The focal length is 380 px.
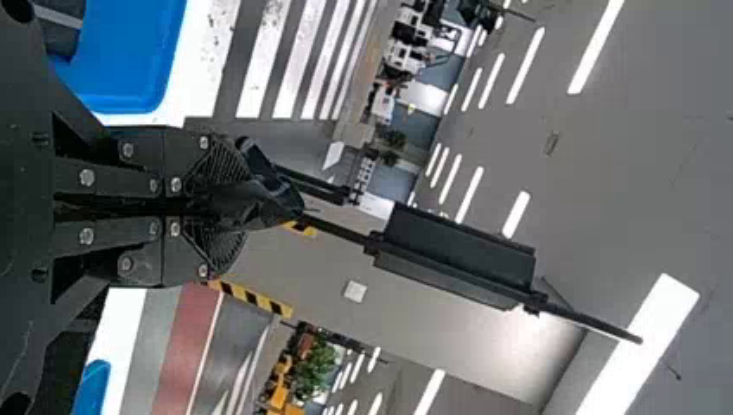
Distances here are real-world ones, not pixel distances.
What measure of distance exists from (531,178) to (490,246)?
9.145 ft

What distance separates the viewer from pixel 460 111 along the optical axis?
8.52 m

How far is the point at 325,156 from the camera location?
5.92 m

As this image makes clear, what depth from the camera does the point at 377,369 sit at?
6183 millimetres

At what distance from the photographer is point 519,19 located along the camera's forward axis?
6.90 metres

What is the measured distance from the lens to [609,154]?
2.87 metres

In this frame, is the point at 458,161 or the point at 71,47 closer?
the point at 71,47

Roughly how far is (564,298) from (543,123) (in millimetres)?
2331

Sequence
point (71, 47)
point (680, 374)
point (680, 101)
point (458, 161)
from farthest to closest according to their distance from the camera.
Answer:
point (458, 161), point (680, 101), point (680, 374), point (71, 47)

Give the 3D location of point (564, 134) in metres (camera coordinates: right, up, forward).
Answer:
(1.965, 0.713, 3.715)

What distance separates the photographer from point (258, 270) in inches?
96.67

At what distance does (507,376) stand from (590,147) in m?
2.02

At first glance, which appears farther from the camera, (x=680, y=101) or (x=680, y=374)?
(x=680, y=101)

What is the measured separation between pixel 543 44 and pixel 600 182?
3400mm

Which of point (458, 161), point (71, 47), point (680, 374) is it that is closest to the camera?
point (71, 47)

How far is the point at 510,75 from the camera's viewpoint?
246.72 inches

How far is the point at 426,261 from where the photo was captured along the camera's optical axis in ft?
5.32

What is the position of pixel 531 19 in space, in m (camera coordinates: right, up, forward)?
(2.749, 3.112, 6.223)

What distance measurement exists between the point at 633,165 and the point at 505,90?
4.08 metres

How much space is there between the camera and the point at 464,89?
8863 mm

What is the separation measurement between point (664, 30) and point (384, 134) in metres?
6.85

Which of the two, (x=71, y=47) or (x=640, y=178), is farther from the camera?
(x=640, y=178)

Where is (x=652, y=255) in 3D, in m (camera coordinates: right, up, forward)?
(1.622, -0.283, 2.109)
